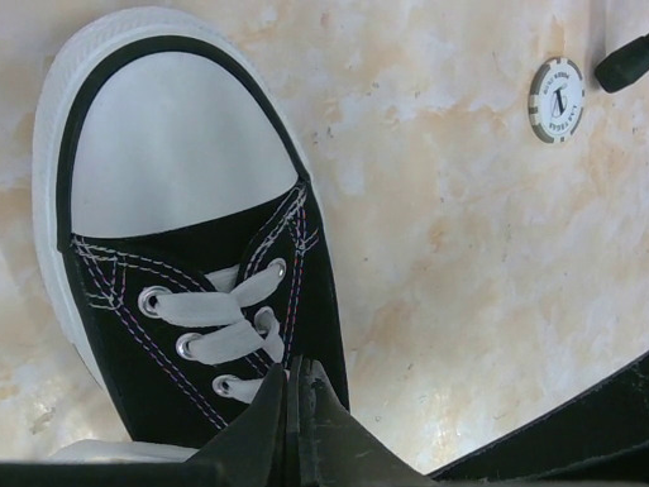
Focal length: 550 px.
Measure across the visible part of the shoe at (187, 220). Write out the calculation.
Physical size ≈ 8.4 cm
Edge pixels: (39, 264), (311, 185)
Apparent size = √((311 - 39)² + (264 - 185)²) = 283 px
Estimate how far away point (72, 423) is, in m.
0.18
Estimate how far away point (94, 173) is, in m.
0.14
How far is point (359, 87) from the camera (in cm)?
21.1
